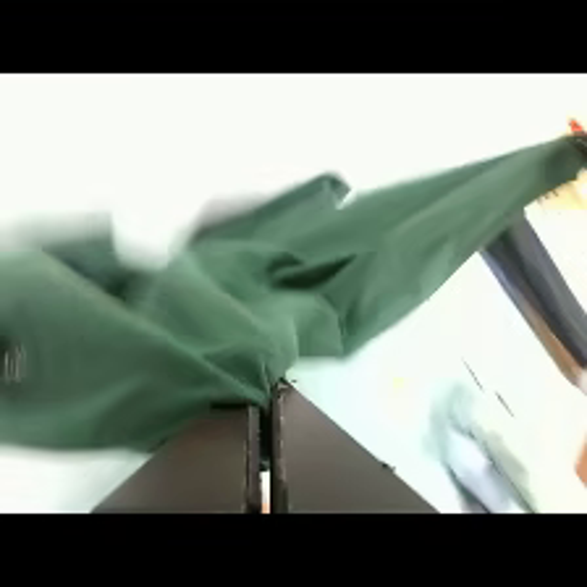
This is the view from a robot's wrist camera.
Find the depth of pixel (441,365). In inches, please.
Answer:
roughly 36.6 inches
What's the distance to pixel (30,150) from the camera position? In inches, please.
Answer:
roughly 23.3 inches
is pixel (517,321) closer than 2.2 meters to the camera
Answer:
yes
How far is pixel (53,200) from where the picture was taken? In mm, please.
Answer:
roughly 588 millimeters
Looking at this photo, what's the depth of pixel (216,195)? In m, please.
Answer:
roughly 0.734 meters
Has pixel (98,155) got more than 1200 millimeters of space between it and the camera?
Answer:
no
